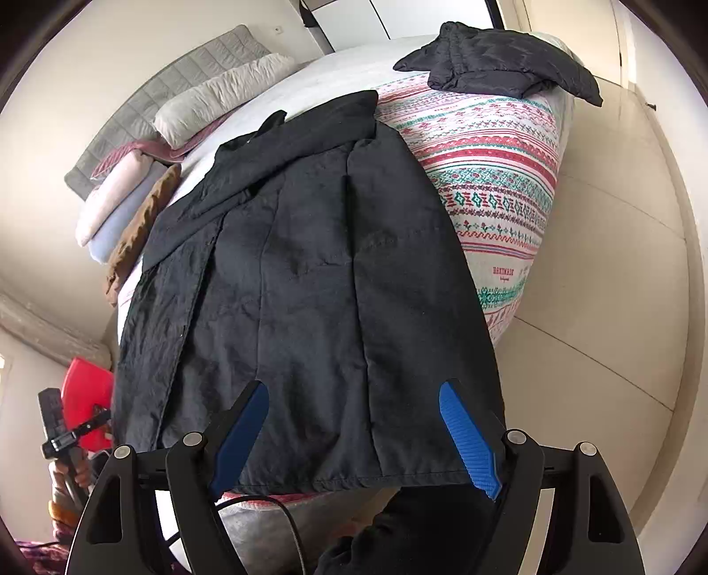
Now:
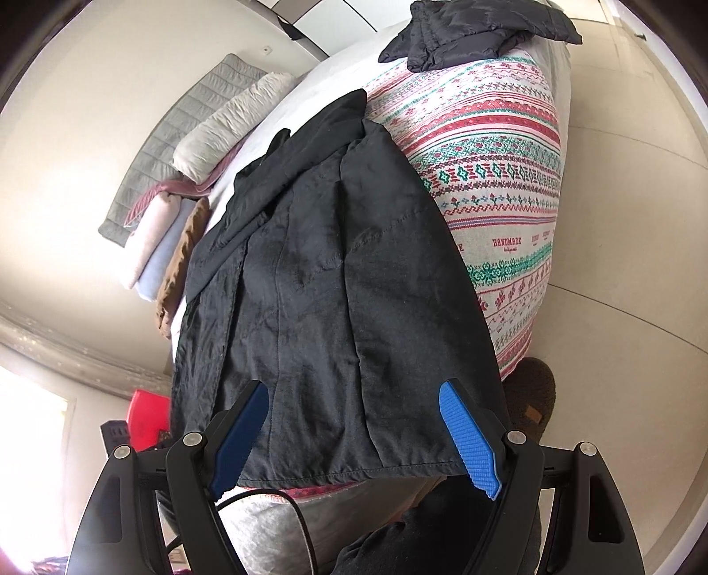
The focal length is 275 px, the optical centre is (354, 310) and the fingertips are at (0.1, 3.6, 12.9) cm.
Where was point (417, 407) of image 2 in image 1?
[428, 417]
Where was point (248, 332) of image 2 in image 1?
[219, 315]
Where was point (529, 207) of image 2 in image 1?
[524, 243]
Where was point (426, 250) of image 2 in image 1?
[445, 265]
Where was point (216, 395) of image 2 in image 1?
[172, 380]
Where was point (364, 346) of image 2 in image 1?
[374, 351]
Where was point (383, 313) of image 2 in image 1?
[398, 321]
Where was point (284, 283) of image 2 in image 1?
[272, 269]
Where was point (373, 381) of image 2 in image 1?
[382, 388]
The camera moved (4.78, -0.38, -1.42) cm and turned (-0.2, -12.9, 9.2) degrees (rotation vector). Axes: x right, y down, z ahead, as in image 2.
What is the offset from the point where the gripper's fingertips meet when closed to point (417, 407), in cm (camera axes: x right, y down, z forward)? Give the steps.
Same point in image 1: (428, 417)
Lens distortion: small
Corrected for the turn = (428, 417) rotated by (0.2, 12.9, -9.2) degrees = (518, 407)
Disparity in x = 518 − 417 = 101 px
Pixels from centre = 518 − 354 = 164 px
Depth = (focal length × move right − pixels from centre × move ahead) / disparity = (275 × 4.78 − 164 × (-1.42)) / 101 = (1314.5 − (-232.88)) / 101 = 1547.38 / 101 = 15.3 cm
Right of the camera ≈ 3.7 cm
Down from the camera ≈ 5.8 cm
Offset = (right, down, depth) − fingertips = (3.7, 5.8, 15.3) − (0.1, 3.6, 12.9) = (3.6, 2.2, 2.4) cm
Between the fingers? no
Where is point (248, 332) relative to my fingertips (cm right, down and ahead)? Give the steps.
Same point in image 1: (219, 315)
Lens distortion: too large to triangulate
Depth ≈ 31.7 cm
Right of the camera ≈ -12.9 cm
Down from the camera ≈ 2.7 cm
Offset = (right, down, depth) − fingertips = (-12.9, 2.7, 31.7) − (0.1, 3.6, 12.9) = (-13.0, -0.9, 18.8) cm
Between the fingers? no
